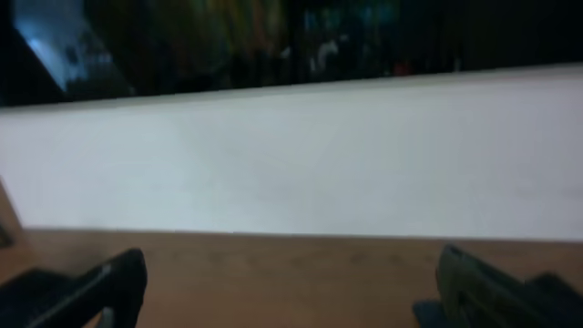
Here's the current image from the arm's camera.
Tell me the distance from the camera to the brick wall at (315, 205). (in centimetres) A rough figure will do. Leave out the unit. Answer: brick wall not found
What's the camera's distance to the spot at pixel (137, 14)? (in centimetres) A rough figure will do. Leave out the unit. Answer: 73
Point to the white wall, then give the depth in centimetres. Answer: (291, 156), 69 cm
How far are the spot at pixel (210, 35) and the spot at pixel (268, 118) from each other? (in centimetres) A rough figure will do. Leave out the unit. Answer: 26
